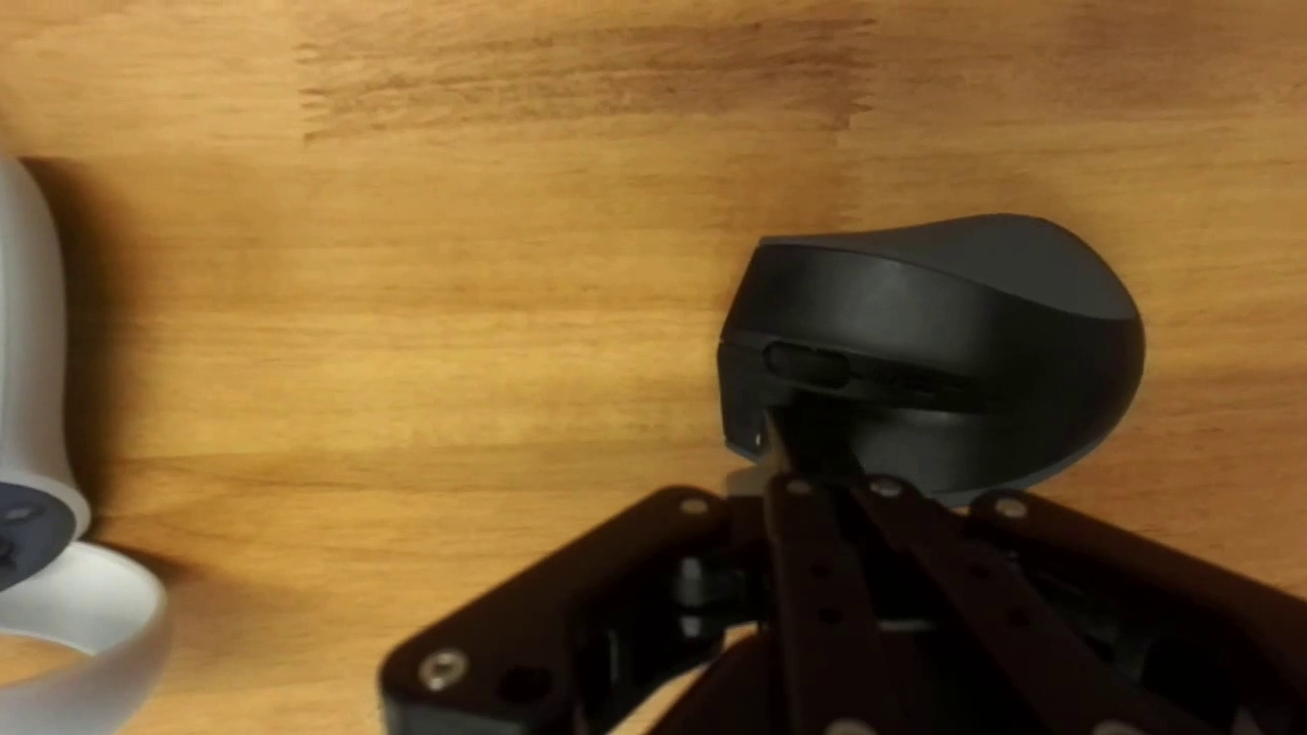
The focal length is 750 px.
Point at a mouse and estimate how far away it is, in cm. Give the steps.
Pixel: (951, 337)
Endpoints: (719, 385), (1144, 342)
Size in pixels = √((1144 − 719)² + (385 − 342)²) = 427 px
True size ≈ 9.7 cm
Distance from the camera = focal length × true size / size in pixels = 750 × 9.7 / 427 = 17.0 cm
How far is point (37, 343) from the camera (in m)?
0.17
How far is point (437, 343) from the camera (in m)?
0.19
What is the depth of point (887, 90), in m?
0.18
